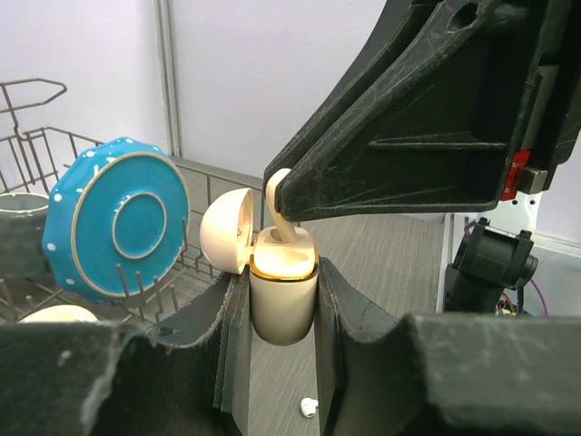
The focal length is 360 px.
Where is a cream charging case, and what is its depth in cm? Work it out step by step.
Location: (283, 267)
Edge pixels: (223, 194), (311, 324)
Apparent span = √((311 − 223)² + (324 − 194)²) = 157 px
Physical span ≈ 5.0 cm
Depth = focal length × physical span / apparent span = 360 × 5.0 / 157 = 11.5 cm
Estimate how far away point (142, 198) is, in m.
0.411
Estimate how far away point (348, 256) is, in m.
0.624
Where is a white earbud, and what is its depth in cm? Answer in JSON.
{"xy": [310, 404], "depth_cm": 37.8}
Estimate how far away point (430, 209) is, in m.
0.130
